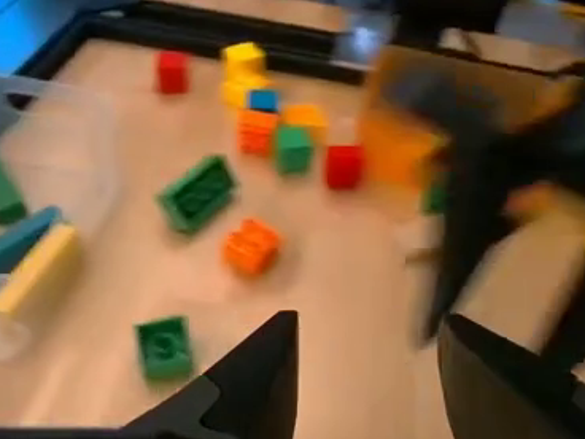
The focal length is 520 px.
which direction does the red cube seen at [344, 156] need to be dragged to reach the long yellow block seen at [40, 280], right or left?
left
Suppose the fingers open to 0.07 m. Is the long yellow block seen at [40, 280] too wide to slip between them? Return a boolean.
false
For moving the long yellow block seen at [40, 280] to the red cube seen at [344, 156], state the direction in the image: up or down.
up
